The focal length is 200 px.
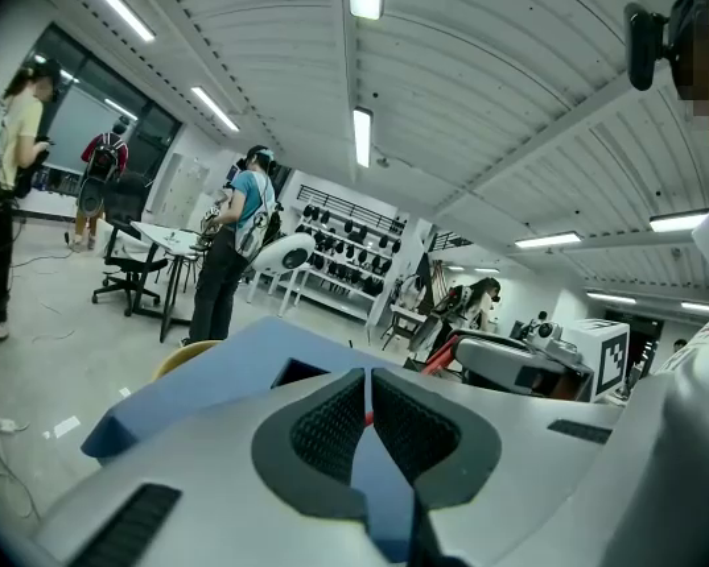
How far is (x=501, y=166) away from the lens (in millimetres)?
1734

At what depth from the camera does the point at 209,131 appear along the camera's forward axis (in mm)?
3229

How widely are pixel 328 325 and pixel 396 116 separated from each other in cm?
299.7

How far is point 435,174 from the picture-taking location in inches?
106.01

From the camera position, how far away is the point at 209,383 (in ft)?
1.026

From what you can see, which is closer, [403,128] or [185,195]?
[403,128]

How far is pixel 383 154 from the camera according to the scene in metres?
2.669

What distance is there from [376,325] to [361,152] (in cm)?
309.5

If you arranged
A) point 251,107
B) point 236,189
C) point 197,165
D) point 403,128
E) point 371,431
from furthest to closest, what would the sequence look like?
point 197,165
point 251,107
point 403,128
point 236,189
point 371,431

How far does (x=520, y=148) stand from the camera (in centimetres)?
138.3

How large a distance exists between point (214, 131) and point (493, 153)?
5459 mm

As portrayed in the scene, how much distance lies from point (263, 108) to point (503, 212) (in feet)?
14.259

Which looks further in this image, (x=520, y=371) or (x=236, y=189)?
(x=236, y=189)

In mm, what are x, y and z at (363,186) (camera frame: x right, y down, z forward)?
(187, -2085, 3986)

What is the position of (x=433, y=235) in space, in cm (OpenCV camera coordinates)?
(216.0, -131.0, 509.3)

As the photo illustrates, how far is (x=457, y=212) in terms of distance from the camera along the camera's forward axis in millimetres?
3597

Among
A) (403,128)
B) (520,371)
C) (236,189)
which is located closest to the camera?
(520,371)

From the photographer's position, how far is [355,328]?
3.346 metres

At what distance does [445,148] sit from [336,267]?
8.699 ft

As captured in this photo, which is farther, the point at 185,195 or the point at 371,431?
the point at 185,195

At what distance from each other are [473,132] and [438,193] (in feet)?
5.506

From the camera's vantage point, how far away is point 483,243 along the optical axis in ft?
12.811

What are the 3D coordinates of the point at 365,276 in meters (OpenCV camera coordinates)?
(0.202, -0.139, 3.805)
